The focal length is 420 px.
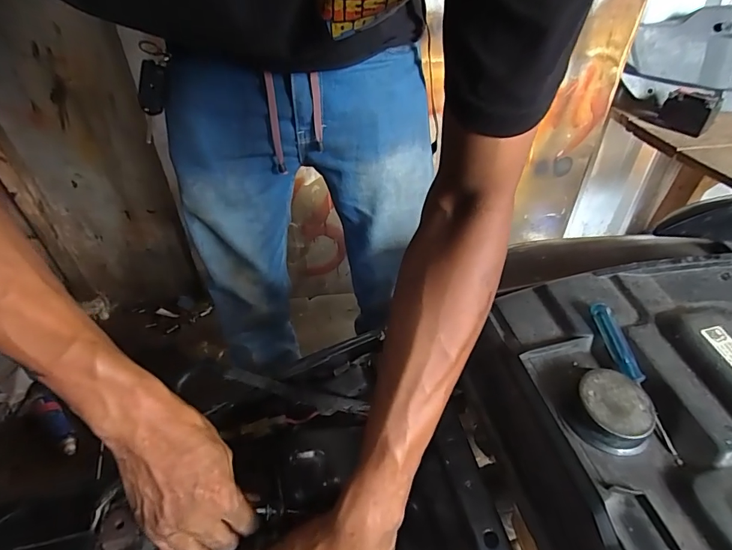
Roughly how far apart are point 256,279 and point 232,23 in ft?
1.426

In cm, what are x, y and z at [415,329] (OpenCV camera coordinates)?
(3.7, 4.1, 31.2)

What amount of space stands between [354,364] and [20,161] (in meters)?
1.058

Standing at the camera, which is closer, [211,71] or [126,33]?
[211,71]

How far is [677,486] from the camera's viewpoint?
0.969ft

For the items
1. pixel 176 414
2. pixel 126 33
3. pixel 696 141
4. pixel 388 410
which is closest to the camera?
pixel 388 410

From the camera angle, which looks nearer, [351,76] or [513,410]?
[513,410]

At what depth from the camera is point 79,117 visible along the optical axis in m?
0.996

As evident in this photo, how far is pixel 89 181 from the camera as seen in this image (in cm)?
109.6

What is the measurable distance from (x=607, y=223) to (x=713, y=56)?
0.572 m

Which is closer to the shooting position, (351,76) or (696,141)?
(351,76)

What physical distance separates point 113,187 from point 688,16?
1588 millimetres

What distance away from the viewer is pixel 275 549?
337 millimetres

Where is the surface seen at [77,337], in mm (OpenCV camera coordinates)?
(-221, 48, 318)

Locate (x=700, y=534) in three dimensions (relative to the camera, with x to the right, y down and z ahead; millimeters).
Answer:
(222, 172, 275)

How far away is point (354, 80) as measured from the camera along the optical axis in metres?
0.528

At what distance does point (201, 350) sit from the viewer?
1273 mm

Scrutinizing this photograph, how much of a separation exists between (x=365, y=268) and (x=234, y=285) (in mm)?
211

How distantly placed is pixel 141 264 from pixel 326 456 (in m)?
1.133

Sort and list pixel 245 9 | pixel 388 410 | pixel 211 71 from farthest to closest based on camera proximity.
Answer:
1. pixel 211 71
2. pixel 388 410
3. pixel 245 9

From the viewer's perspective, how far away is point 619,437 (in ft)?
0.991

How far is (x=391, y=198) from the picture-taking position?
0.607m

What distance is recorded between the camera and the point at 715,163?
101.6 cm
